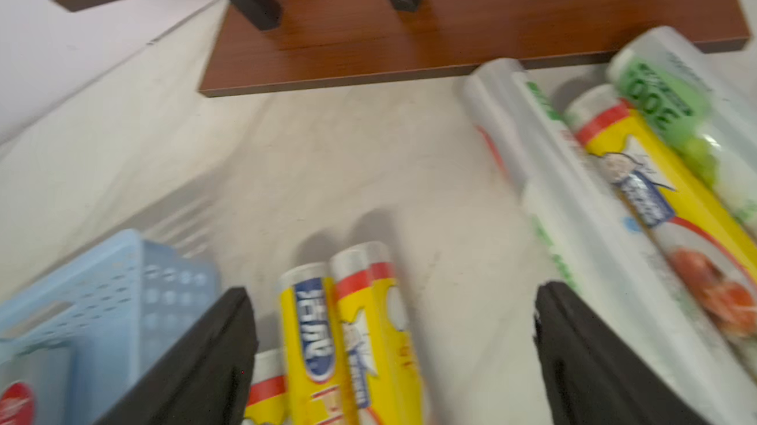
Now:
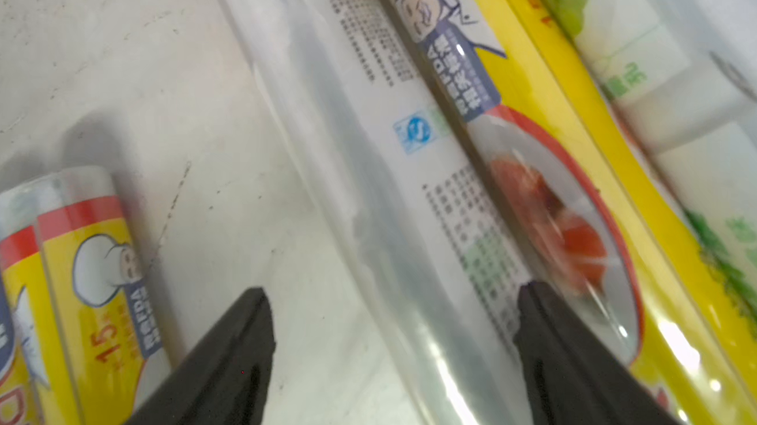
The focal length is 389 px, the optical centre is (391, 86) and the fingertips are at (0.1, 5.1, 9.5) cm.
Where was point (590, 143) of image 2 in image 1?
[734, 242]
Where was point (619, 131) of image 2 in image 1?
[749, 239]
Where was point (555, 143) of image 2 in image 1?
[713, 239]
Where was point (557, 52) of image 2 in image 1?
[704, 193]
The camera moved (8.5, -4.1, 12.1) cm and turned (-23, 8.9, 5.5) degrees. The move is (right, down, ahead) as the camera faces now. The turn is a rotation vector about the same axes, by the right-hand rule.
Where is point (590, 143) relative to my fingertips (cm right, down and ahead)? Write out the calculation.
In image 1: (734, 242)
Lens distortion: small, but non-square pixels can throw off triangulation
Estimated depth ≈ 9.8 cm
Right of the camera = (x − centre x) × depth / focal length = (590 − 391) × 9.8 / 389 = 5.0 cm
Down from the camera = (y − centre y) × depth / focal length = (143 − 86) × 9.8 / 389 = 1.4 cm
Offset = (right, down, depth) − fingertips = (5.0, 1.4, 9.8) − (0.1, 5.1, 9.5) = (4.9, -3.7, 0.3) cm
Between the fingers? no
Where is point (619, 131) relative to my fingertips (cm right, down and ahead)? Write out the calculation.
In image 1: (749, 239)
Lens distortion: small, but non-square pixels can throw off triangulation
Estimated depth ≈ 10.1 cm
Right of the camera = (x − centre x) × depth / focal length = (619 − 391) × 10.1 / 389 = 5.9 cm
Down from the camera = (y − centre y) × depth / focal length = (131 − 86) × 10.1 / 389 = 1.2 cm
Offset = (right, down, depth) − fingertips = (5.9, 1.2, 10.1) − (0.1, 5.1, 9.5) = (5.8, -3.9, 0.6) cm
Between the fingers? no
